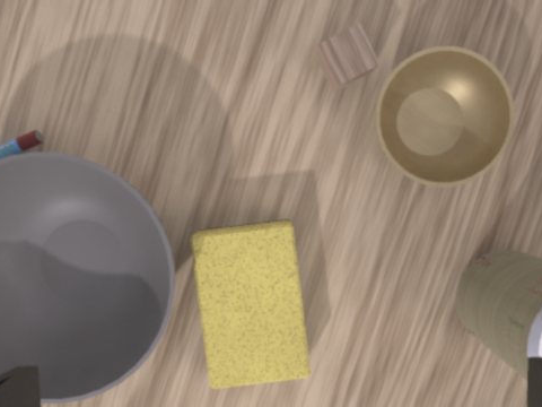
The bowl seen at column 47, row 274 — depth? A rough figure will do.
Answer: Approx. 0.36m.
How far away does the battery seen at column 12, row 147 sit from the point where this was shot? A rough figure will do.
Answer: Approx. 0.35m.
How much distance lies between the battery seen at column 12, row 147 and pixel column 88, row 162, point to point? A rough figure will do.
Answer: Approx. 0.09m.
